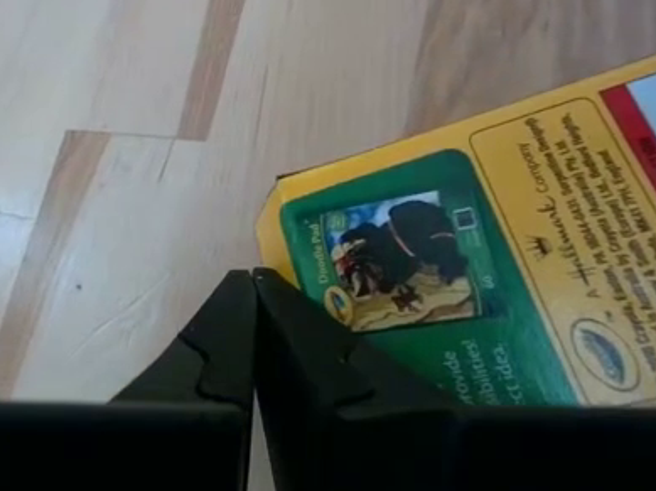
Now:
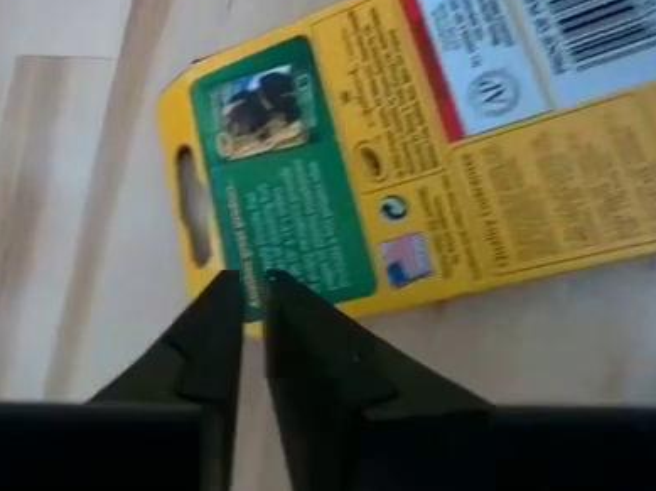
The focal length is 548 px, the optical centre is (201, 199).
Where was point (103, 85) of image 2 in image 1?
[16, 249]
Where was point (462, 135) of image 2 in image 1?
hidden
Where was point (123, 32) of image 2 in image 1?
[45, 190]
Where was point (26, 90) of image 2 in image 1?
out of view
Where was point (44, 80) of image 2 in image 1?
out of view
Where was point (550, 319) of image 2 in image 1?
out of view
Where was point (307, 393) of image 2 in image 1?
on the gripper
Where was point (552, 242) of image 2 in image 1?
out of view
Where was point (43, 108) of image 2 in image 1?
out of view
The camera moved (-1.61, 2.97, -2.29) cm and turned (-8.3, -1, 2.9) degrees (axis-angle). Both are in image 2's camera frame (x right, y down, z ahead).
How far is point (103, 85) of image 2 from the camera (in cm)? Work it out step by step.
Same point in image 1: (16, 249)
Lens distortion: small
Without the rotation = (16, 249) rotated by (8.3, 1, -2.9) degrees = (28, 178)
Disparity in y = 178 - 85 = 93 px
Pixels from centre = 178 - 199 = -21 px
Depth = (focal length * move down - pixels from centre * move ahead) / disparity = (548 * 2.97 - (-21) * (-2.29)) / 93 = (1627.56 - 48.09) / 93 = 1579.47 / 93 = 17.0 cm
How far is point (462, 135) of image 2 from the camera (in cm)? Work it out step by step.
Same point in image 1: hidden, so can't triangulate
Depth by eye ~ 11.0 cm
